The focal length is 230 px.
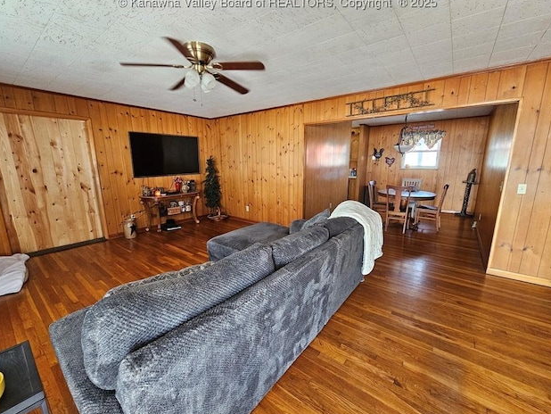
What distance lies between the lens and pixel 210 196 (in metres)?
5.52

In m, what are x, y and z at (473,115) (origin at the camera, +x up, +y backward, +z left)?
(2.17, -5.56, -4.72)

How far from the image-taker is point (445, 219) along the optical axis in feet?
17.9

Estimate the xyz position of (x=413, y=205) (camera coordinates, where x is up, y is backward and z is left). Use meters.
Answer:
(0.02, -4.59, -2.71)

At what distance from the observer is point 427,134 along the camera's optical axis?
5839 mm

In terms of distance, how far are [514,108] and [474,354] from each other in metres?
2.76

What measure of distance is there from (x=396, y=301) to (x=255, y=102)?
11.8 ft

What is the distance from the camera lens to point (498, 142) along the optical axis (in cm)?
350

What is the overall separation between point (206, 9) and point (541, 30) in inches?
102

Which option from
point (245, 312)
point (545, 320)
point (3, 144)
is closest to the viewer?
point (245, 312)

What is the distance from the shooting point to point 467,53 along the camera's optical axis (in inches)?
88.5

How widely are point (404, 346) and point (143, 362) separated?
1.80 meters

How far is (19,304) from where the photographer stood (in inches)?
89.8

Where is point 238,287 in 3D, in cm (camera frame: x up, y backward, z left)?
(-41, -120, 19)

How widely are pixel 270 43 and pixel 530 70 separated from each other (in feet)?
8.87

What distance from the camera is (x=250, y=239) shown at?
2.69 m

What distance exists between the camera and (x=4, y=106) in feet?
10.1

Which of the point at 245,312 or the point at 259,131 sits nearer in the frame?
the point at 245,312

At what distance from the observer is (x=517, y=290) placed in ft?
8.11

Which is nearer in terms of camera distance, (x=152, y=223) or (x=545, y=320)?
(x=545, y=320)

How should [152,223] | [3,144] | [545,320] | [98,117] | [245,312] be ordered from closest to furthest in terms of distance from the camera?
[245,312] → [545,320] → [3,144] → [98,117] → [152,223]

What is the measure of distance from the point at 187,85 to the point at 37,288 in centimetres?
272
